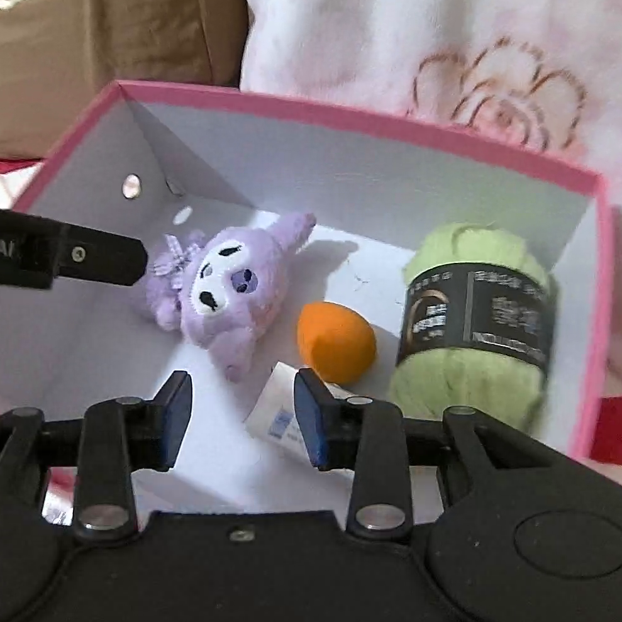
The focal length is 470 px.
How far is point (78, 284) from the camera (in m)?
0.30
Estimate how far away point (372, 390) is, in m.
0.23
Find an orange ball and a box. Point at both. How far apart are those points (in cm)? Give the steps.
Orange ball: at (336, 341), depth ≈ 23.3 cm
Box: at (214, 160), depth ≈ 29.5 cm
Gap across the image ≈ 12.6 cm
Depth gap = 29.5 - 23.3 = 6.2 cm
Straight-line distance = √(gap across the image² + depth gap²) = √(12.6² + 6.2²) = 14.0 cm
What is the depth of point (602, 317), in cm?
13.4
